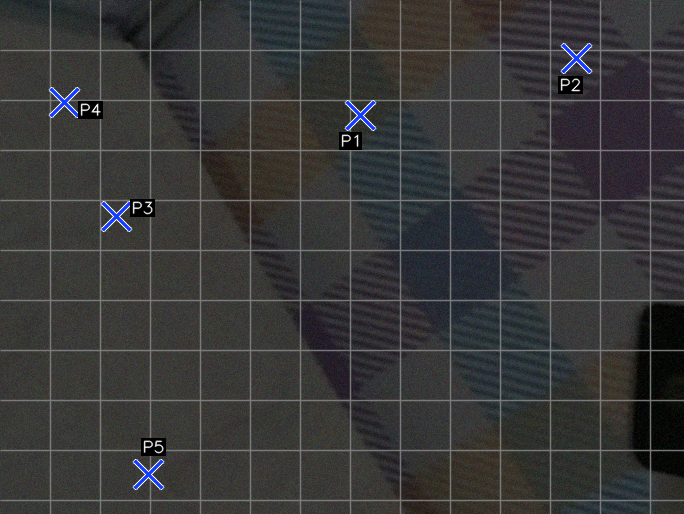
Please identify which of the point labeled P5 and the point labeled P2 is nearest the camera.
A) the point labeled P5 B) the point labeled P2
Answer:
A
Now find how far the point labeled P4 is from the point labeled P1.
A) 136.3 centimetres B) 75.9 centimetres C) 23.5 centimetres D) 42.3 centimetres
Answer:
C
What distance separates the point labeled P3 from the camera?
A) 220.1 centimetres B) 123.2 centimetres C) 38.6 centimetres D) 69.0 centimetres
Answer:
D
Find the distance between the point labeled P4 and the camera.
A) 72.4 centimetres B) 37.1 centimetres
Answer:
A
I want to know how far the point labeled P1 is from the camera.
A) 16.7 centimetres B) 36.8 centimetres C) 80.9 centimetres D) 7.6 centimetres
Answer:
C
